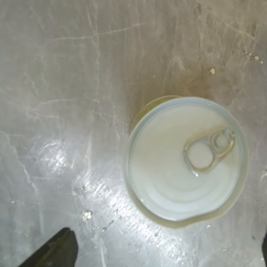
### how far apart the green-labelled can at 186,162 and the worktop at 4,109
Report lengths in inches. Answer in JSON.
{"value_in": 5.8}

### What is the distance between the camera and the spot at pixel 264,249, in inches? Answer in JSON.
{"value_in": 3.4}

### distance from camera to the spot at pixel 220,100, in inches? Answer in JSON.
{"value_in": 6.5}

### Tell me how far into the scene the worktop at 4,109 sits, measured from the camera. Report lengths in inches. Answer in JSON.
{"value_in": 6.8}

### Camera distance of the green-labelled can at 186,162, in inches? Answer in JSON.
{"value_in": 4.4}

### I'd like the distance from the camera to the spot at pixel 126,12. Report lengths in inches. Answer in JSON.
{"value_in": 6.2}

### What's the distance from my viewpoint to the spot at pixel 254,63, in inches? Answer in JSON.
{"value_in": 6.2}

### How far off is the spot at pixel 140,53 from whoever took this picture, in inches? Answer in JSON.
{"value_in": 6.4}

